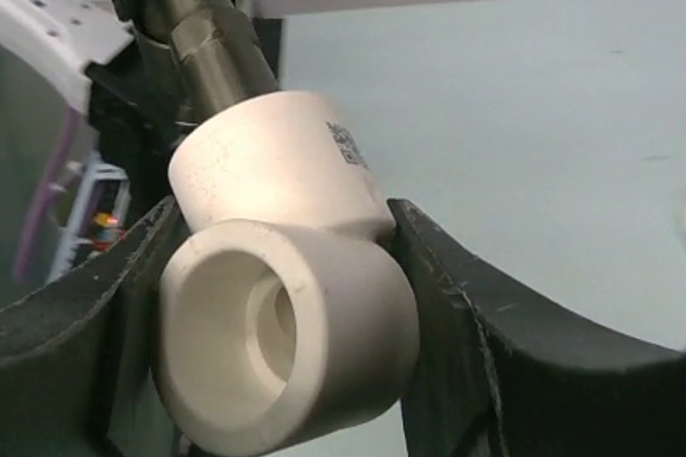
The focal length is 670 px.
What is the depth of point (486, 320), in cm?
7.8
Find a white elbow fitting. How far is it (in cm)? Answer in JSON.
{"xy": [315, 351], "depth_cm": 8.9}
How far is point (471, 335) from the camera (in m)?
0.07
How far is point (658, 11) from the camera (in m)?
0.66
